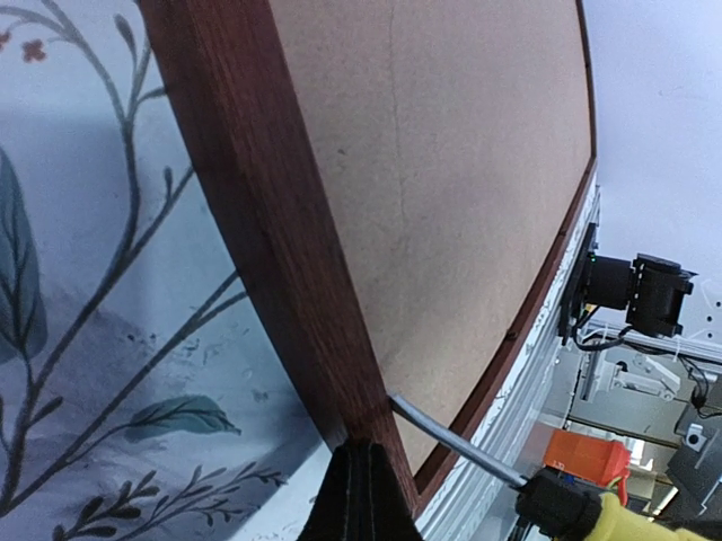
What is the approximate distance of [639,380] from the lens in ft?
3.41

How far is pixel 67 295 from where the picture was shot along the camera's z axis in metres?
0.05

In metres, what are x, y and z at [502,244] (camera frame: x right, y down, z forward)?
(0.064, -0.009, 0.162)

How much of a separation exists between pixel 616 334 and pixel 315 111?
77.0 centimetres

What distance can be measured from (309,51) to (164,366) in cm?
6.6

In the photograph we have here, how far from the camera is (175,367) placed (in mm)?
65

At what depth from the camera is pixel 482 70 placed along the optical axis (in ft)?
0.41

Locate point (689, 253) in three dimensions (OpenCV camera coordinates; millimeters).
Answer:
(585, -22, 503)

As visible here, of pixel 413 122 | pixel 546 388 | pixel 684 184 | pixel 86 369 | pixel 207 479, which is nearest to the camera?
pixel 86 369

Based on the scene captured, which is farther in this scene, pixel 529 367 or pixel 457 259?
pixel 529 367

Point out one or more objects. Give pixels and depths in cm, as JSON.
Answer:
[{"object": "backing board", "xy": [451, 169], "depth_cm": 11.5}]

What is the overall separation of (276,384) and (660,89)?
0.62 meters

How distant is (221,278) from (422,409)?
0.09 m

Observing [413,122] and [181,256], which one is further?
[413,122]

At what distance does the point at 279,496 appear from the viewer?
9.1cm

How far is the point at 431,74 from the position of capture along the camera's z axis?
0.323 feet

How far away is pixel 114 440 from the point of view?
56 millimetres

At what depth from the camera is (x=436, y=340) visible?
0.412ft
